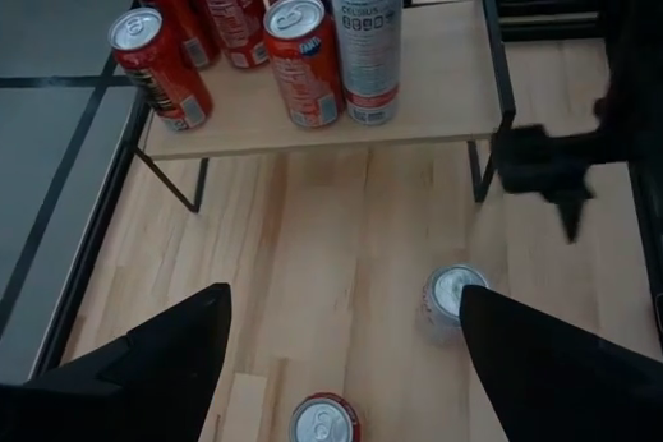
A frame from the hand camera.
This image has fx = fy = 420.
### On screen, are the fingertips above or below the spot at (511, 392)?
above

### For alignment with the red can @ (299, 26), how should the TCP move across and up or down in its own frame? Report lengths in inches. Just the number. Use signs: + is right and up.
-0.9, 4.0

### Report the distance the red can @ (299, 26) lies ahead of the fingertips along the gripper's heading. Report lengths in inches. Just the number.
11.9

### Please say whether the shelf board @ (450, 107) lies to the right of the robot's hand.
yes

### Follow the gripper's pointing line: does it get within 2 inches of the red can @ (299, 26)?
no

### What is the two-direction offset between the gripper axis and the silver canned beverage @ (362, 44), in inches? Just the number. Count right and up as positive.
1.2, 3.4

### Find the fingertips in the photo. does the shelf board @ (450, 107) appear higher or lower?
higher

